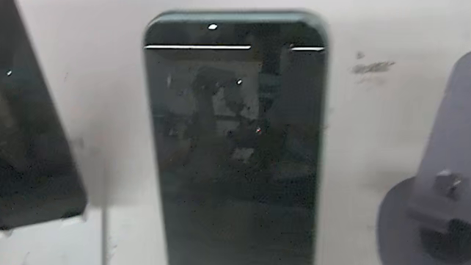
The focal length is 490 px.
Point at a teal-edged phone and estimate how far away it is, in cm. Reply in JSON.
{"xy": [238, 167], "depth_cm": 20.7}
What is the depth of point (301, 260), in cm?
22.1
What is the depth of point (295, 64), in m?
0.18
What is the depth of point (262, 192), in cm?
21.0
